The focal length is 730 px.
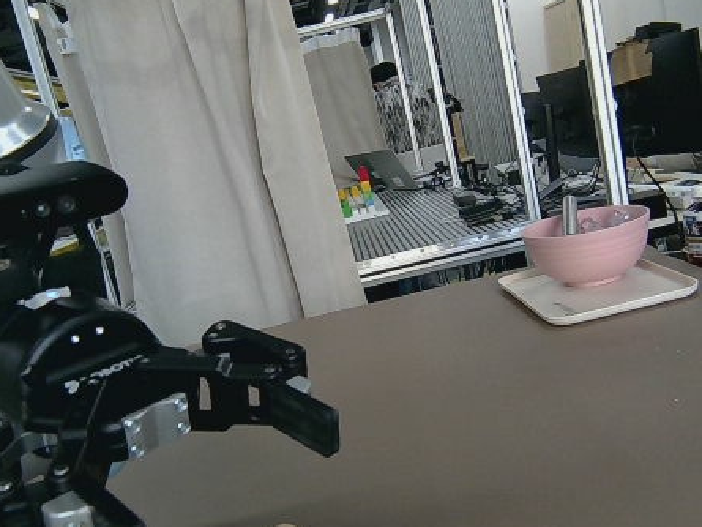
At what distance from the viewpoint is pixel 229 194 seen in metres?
1.928

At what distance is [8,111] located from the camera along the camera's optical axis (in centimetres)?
49.7

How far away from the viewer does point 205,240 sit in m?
1.941

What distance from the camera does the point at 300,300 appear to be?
194.6 centimetres

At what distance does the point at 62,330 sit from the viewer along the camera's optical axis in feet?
1.033

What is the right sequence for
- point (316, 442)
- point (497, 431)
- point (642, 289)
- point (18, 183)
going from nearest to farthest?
point (18, 183) < point (316, 442) < point (497, 431) < point (642, 289)

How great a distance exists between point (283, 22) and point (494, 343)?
1.201m

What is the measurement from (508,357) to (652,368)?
18.4 cm

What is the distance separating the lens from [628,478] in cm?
59.4

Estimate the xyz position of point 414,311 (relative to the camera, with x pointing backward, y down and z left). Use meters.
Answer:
(-1.239, 0.082, -0.107)

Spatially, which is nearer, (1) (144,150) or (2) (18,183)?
(2) (18,183)

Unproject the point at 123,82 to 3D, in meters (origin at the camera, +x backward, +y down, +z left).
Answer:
(-1.893, -0.465, 0.585)

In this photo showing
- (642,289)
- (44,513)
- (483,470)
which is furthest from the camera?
(642,289)

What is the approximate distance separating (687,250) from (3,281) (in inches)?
43.25

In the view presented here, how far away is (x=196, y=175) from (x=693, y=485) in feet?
5.138

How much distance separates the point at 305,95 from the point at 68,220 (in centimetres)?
163.4

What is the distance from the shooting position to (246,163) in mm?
1901

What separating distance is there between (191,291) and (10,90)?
1489mm

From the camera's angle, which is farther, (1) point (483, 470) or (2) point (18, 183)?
(1) point (483, 470)

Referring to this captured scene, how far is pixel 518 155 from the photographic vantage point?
1.984 m

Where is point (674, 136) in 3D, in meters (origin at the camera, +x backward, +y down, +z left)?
(-2.022, -0.350, -0.892)

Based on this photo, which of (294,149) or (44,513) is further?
(294,149)

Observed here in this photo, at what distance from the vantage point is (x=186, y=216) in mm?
1933
